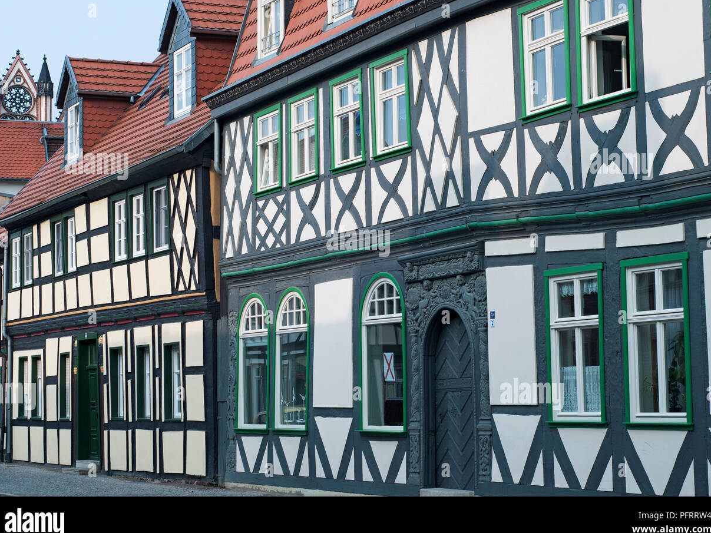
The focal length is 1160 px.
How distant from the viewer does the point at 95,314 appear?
89.7 feet

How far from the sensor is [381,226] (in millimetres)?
17594

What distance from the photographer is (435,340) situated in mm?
16605

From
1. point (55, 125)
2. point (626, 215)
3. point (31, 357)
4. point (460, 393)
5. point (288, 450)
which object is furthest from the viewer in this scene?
point (55, 125)

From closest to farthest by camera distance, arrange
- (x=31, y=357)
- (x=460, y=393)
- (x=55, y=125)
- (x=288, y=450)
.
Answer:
(x=460, y=393) → (x=288, y=450) → (x=31, y=357) → (x=55, y=125)

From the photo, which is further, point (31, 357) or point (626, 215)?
point (31, 357)

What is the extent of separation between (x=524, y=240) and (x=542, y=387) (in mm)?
1876

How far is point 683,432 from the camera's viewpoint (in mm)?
12473

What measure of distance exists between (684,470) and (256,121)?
1151 cm

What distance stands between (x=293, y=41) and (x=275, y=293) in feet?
14.6

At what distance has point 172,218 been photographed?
2379cm

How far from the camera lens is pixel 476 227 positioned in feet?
50.4

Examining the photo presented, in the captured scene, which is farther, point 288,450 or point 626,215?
point 288,450

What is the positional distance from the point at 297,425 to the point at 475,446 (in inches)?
196

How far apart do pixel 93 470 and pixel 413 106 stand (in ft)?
44.9

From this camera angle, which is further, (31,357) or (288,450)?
(31,357)

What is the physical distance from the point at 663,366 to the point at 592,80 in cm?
359

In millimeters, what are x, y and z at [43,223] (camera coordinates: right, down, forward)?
(-8258, -1139, 30787)

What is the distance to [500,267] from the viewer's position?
15.1 m

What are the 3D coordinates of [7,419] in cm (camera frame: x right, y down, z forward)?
(-993, 437, 3314)

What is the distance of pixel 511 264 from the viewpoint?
14949 mm

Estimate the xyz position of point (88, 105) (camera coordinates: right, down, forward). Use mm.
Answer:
(-6888, -4166, 29993)

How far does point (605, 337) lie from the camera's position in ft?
44.5
